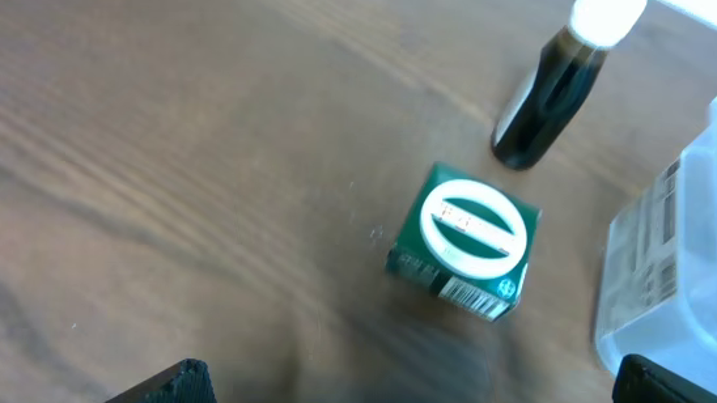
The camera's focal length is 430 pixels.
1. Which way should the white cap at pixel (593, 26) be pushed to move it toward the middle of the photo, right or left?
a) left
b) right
a
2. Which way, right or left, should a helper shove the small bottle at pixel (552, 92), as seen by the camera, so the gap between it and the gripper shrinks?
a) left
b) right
a
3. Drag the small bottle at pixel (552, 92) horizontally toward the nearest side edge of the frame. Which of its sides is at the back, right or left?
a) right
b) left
b
